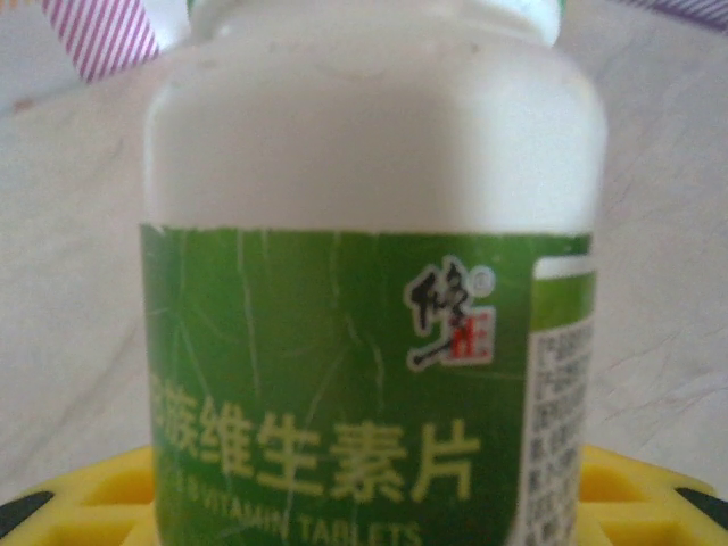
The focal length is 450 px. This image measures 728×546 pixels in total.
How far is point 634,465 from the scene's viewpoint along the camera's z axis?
0.226 feet

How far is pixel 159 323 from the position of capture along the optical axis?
2.18 inches

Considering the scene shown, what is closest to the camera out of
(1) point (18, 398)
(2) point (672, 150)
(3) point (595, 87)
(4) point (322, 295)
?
(4) point (322, 295)

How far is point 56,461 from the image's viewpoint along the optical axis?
23.3 centimetres

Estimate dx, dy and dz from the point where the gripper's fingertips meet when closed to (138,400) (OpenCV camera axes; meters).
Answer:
(-0.125, 0.037, 0.159)

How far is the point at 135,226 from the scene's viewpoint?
0.334m

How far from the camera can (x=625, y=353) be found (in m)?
0.261

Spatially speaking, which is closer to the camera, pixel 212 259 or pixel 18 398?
pixel 212 259

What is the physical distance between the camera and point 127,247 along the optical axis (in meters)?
0.322

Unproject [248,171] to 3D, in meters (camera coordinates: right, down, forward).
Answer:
(-0.012, -0.012, 0.051)

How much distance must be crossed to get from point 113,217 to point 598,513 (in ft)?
1.200

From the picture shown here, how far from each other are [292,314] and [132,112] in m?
0.460

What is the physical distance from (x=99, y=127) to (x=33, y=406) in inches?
10.68

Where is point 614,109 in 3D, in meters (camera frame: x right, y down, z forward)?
(0.237, -0.152, 0.407)

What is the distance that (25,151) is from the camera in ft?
1.291

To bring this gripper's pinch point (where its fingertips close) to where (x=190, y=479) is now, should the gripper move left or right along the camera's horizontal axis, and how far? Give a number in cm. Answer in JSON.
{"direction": "left", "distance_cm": 2.1}

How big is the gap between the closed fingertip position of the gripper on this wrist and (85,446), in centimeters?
21.4

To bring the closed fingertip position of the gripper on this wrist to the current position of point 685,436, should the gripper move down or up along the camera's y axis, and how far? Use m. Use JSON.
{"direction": "down", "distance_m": 0.050}

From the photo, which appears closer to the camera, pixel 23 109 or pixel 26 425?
pixel 26 425

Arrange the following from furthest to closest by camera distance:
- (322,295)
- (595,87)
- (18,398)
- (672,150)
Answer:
(595,87), (672,150), (18,398), (322,295)

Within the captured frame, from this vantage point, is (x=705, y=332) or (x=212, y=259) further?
(x=705, y=332)

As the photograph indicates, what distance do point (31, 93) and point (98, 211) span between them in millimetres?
202

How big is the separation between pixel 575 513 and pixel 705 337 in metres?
0.278

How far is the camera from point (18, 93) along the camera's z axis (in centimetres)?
43.2

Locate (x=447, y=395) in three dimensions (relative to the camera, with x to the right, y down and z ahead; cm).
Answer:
(1.0, 1.3, 5.0)

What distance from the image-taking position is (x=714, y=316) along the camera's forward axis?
27.4cm

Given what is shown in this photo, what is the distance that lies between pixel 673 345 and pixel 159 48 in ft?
1.815
